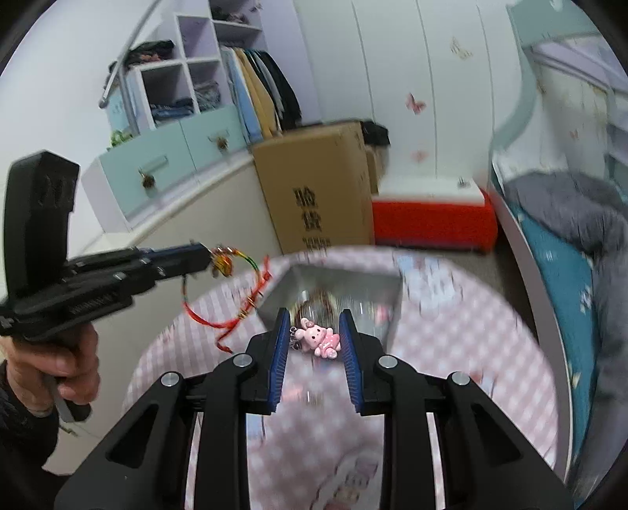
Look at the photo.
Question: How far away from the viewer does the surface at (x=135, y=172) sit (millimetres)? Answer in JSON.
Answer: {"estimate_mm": 624}

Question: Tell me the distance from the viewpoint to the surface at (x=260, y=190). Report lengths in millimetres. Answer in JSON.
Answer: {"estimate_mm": 1116}

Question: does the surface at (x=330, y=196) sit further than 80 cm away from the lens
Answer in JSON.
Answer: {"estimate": true}

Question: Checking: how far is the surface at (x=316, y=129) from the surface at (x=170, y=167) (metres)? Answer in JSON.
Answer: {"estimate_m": 0.683}

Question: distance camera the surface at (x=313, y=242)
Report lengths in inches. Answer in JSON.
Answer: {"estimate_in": 46.8}

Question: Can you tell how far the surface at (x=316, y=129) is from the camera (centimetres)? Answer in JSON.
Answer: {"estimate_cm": 104.8}

